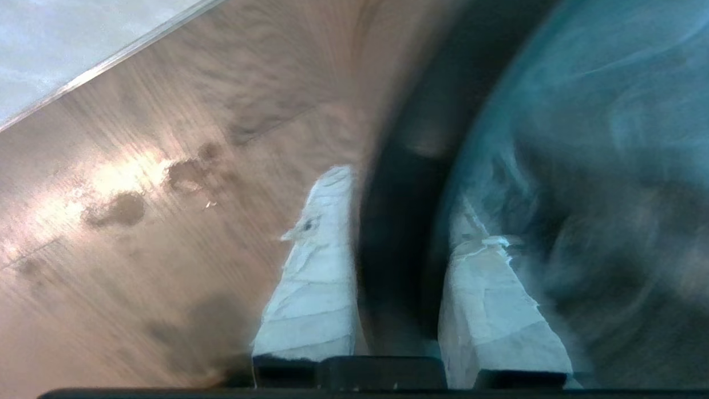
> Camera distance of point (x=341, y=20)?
36.3 cm
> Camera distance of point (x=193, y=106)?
39.6 cm
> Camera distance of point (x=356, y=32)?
36.8 cm
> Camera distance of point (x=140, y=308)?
51.8 cm
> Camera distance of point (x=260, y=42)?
37.0 cm
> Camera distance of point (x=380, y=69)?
38.5 cm
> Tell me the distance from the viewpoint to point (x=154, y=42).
36.8 cm
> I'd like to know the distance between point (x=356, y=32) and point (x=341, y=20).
1.8 cm
